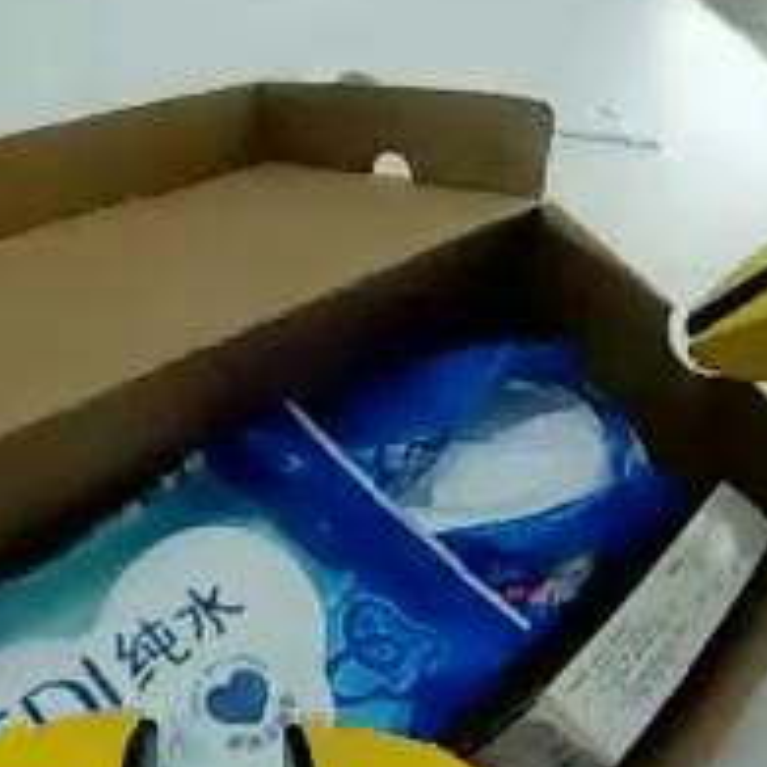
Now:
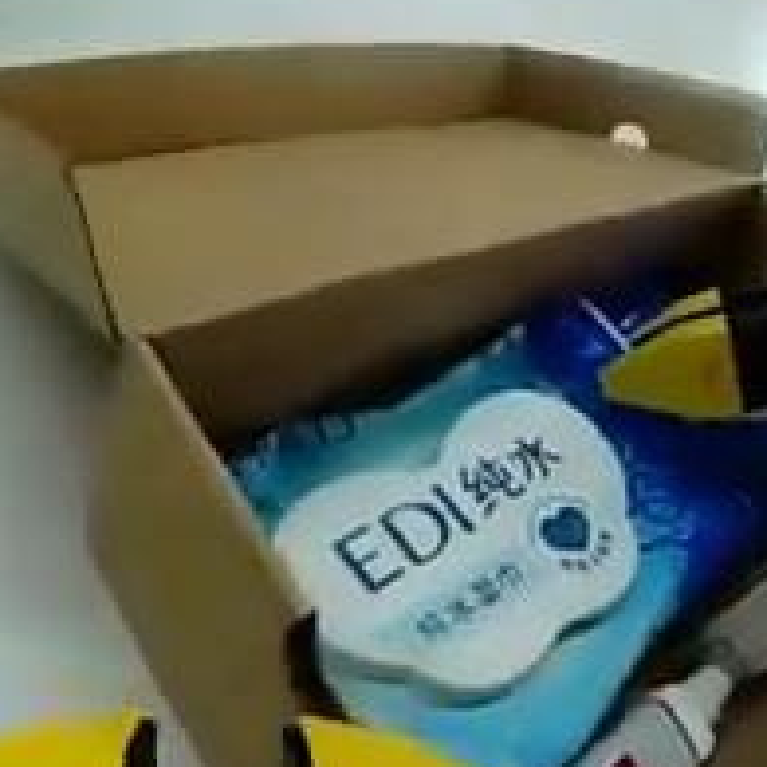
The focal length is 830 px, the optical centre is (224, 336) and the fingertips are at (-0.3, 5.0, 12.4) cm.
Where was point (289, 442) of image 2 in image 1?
out of view
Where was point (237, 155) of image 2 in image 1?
out of view
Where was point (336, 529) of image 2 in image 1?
out of view
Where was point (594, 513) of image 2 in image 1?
[276, 673]
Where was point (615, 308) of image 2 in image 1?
[326, 409]
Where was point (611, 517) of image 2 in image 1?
[299, 675]
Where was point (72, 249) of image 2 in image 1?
out of view
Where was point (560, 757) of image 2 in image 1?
out of view
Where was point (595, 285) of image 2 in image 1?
[311, 377]
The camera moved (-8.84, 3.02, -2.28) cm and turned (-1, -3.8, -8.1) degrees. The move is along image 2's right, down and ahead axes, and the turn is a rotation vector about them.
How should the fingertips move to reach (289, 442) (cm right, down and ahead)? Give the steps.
Match in image 1: out of view, so can't triangulate
Depth: about 21.8 cm
Right of the camera = (x - centre x) * depth / focal length = (289 - 224) * 21.8 / 830 = 1.7 cm
Down from the camera = (y - centre y) * depth / focal length = (442 - 336) * 21.8 / 830 = 2.8 cm
Offset = (right, down, depth) - fingertips = (1.7, 2.8, 21.8) - (-0.3, 5.0, 12.4) = (2.0, -2.2, 9.4) cm
Between the fingers? no
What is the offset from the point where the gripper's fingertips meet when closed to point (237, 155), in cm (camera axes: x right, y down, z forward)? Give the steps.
Match in image 1: out of view, so can't triangulate
Depth: about 31.5 cm
Right of the camera = (x - centre x) * depth / focal length = (237 - 224) * 31.5 / 830 = 0.5 cm
Down from the camera = (y - centre y) * depth / focal length = (155 - 336) * 31.5 / 830 = -6.9 cm
Offset = (right, down, depth) - fingertips = (0.5, -6.9, 31.5) - (-0.3, 5.0, 12.4) = (0.8, -11.9, 19.1) cm
Between the fingers? no
